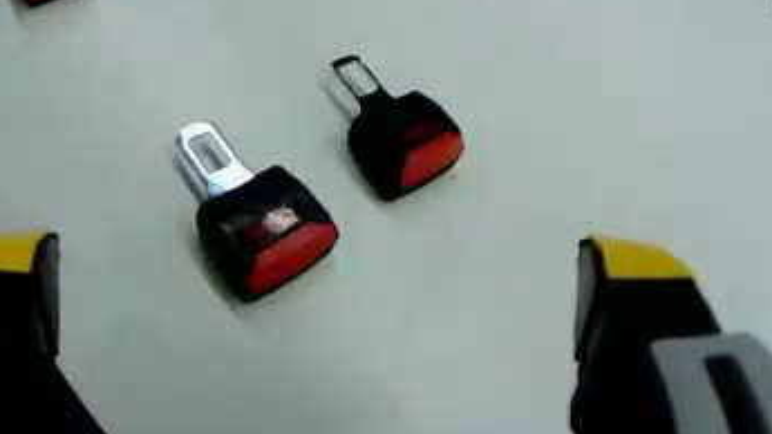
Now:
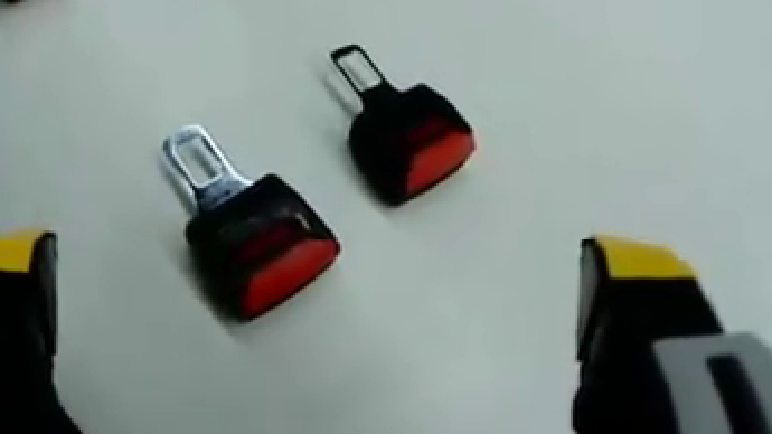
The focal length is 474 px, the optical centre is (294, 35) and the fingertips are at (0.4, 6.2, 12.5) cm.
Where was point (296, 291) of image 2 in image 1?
[298, 275]
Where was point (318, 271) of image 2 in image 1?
[319, 256]
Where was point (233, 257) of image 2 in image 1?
[239, 241]
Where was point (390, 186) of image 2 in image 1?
[386, 183]
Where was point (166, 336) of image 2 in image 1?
[171, 320]
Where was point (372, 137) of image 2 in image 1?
[369, 138]
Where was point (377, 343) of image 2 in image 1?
[376, 328]
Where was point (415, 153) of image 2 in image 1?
[409, 151]
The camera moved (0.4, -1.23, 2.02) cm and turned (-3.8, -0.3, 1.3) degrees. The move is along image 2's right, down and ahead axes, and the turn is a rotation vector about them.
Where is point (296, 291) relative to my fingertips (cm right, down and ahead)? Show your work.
Same point in image 1: (298, 275)
Lens distortion: too large to triangulate
Depth by eye ≈ 17.2 cm
Right of the camera ≈ 0.1 cm
Down from the camera ≈ 10.4 cm
Offset = (right, down, depth) - fingertips = (0.1, 10.4, 17.2) - (0.4, 6.2, 12.5) = (-0.3, 4.2, 4.7) cm
Between the fingers? no
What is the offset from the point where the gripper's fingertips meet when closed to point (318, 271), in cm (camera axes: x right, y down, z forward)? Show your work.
Same point in image 1: (319, 256)
Lens distortion: noticeable, but triangulation still works here
Corrected for the turn = (319, 256) rotated by (3.8, 0.3, -1.3) degrees = (325, 218)
Parallax in y = 218 - 271 = -53 px
Pixels from centre = 218 - 35 = 183 px
Depth = (focal length * move down - pixels from centre * move ahead) / parallax = (474 * (-1.23) - 183 * 2.02) / (-53) = (-583.02 - 369.66) / (-53) = -952.68 / (-53) = 18.0 cm
Right of the camera ≈ 1.0 cm
Down from the camera ≈ 9.8 cm
Offset = (right, down, depth) - fingertips = (1.0, 9.8, 18.0) - (0.4, 6.2, 12.5) = (0.6, 3.6, 5.5) cm
Between the fingers? no
